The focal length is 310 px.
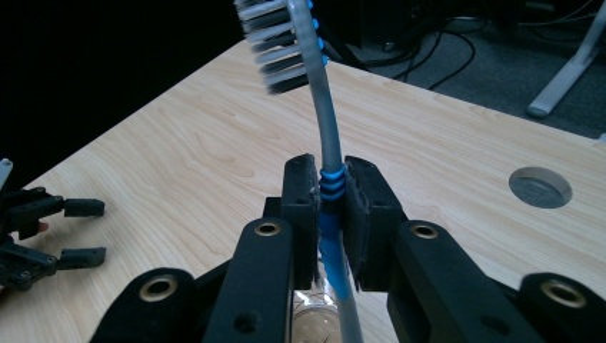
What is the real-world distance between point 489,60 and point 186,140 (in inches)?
56.80

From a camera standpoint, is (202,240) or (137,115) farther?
(137,115)

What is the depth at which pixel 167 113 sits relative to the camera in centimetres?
51.0

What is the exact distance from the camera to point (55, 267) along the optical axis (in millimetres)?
306

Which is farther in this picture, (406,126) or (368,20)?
(368,20)

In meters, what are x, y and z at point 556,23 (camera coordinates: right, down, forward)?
(1.171, -0.680, 1.422)

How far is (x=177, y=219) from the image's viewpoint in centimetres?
36.2

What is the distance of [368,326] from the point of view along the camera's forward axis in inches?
9.78

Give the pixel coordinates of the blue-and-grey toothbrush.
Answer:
[325, 143]

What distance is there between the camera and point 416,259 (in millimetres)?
63

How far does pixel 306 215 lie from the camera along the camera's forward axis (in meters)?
0.078

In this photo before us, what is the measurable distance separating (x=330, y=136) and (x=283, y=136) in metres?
0.328

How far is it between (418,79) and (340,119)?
114.6 centimetres

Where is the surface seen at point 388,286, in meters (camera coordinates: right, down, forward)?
(0.023, 0.030, 0.082)

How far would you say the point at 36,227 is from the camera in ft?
1.174

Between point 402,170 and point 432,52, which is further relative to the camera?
point 432,52

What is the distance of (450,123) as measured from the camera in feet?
1.204

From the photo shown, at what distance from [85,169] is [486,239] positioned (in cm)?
52.6
